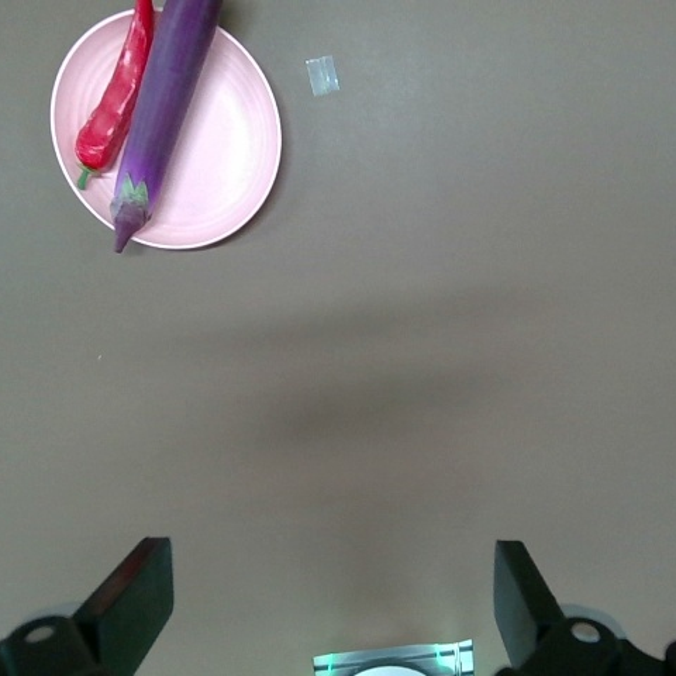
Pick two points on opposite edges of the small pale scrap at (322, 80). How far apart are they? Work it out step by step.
Real size ≈ 3.1 cm
Opposite edges: (318, 58), (326, 94)
Apparent size = √((326 − 318)² + (94 − 58)²) = 37 px
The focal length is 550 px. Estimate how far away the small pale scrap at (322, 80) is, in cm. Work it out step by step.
Depth = focal length × real size / apparent size = 550 × 3.1 / 37 = 46.1 cm
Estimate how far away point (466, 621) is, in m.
0.654
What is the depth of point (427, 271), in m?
0.539
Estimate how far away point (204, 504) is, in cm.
60.1
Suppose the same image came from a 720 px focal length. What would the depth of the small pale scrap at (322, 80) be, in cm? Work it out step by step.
Depth = focal length × real size / apparent size = 720 × 3.1 / 37 = 60.3 cm
